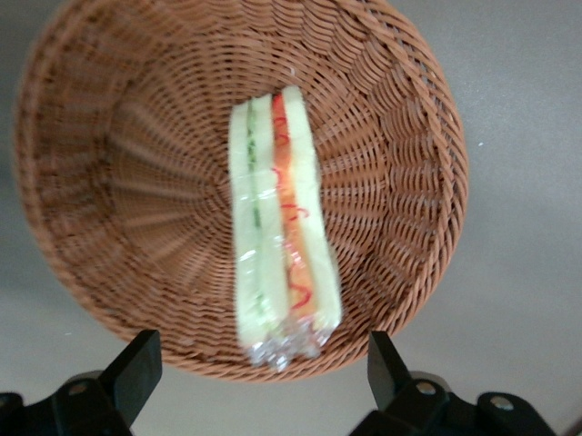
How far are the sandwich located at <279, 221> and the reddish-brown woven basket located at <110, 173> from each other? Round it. Close to 6 in.
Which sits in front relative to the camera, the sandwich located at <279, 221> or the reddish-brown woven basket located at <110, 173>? The nearer one is the sandwich.
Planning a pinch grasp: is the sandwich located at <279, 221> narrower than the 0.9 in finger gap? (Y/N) N
